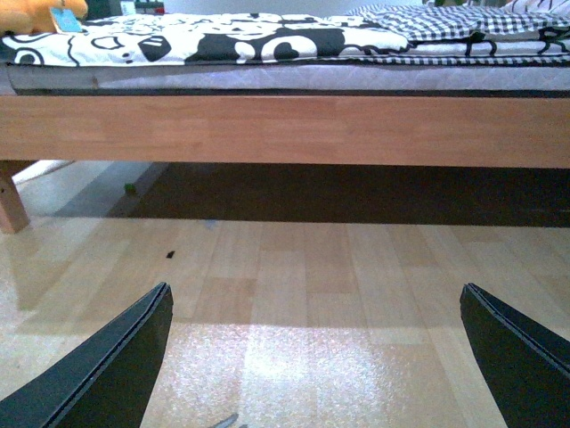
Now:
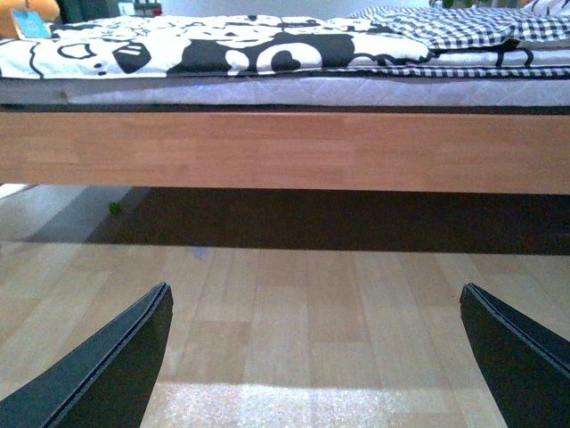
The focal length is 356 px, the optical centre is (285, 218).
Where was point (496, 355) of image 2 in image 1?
on the gripper
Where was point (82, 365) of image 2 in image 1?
on the gripper
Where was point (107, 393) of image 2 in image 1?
on the gripper
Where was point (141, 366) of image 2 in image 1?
on the gripper
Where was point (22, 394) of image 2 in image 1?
on the gripper
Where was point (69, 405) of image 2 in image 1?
on the gripper
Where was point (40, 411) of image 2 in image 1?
on the gripper
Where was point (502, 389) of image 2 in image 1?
on the gripper
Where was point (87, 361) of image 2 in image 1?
on the gripper
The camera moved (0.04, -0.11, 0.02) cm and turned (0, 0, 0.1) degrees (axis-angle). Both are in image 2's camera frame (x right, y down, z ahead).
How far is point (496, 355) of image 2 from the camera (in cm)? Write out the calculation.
In image 1: it moves with the camera, so can't triangulate
Depth ~ 8.6 cm
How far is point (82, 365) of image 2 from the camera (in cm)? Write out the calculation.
In image 1: it moves with the camera, so can't triangulate
Depth ~ 6.9 cm
